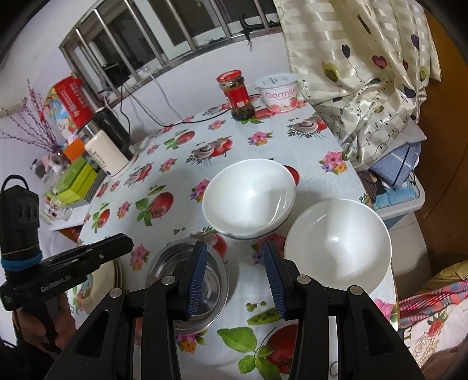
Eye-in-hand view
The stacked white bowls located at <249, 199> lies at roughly 24 cm from the camera.
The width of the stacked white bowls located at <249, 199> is 11 cm.
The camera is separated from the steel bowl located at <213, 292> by 21 cm.
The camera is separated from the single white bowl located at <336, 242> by 18 cm.
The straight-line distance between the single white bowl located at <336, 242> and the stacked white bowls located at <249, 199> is 13 cm.
